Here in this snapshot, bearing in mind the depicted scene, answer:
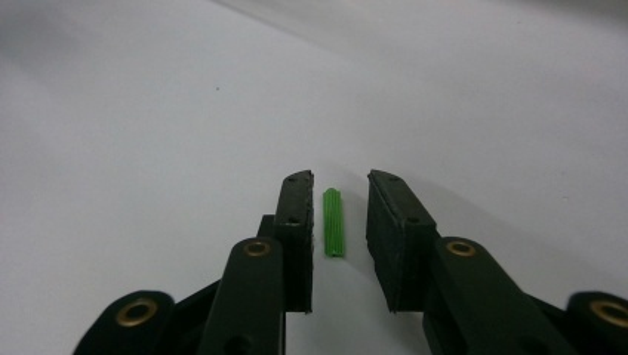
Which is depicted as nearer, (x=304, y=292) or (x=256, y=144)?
(x=304, y=292)

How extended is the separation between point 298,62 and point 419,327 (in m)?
0.12

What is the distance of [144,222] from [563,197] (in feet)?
0.51

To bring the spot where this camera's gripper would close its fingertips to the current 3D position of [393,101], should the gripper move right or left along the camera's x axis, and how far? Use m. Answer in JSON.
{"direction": "right", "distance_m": 0.025}

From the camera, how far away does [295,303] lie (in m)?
0.08

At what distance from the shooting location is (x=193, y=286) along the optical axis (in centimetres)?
11.6

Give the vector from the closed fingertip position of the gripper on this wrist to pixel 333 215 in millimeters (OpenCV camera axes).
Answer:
(-1, 5, 4)

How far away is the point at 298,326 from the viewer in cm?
10.3

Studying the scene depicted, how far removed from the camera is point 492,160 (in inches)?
4.54

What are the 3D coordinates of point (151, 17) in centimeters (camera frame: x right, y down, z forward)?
(-10.1, -10.1, 20.0)

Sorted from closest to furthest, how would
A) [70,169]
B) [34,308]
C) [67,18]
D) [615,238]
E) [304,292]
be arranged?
[304,292], [615,238], [34,308], [70,169], [67,18]

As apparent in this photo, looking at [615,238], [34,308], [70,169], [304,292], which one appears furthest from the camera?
[70,169]

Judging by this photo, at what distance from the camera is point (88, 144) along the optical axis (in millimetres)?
159

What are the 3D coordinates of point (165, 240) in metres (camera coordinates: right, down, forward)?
(-0.058, 0.024, 0.126)

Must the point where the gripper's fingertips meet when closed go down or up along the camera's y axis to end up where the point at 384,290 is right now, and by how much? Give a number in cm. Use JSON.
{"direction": "down", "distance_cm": 2.6}

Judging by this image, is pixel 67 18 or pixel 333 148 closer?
pixel 333 148

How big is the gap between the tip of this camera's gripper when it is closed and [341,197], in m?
0.009

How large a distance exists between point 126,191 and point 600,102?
0.631 feet

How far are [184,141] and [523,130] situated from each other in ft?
0.46

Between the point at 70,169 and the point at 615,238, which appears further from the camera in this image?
the point at 70,169

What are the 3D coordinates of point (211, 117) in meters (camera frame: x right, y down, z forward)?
(-0.048, -0.029, 0.151)

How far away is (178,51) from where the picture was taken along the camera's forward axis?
0.18 meters

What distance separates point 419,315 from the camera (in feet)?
0.32

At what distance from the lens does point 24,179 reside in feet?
0.51

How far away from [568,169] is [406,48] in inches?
3.22

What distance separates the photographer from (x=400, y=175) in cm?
12.0

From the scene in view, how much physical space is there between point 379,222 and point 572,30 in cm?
12.8
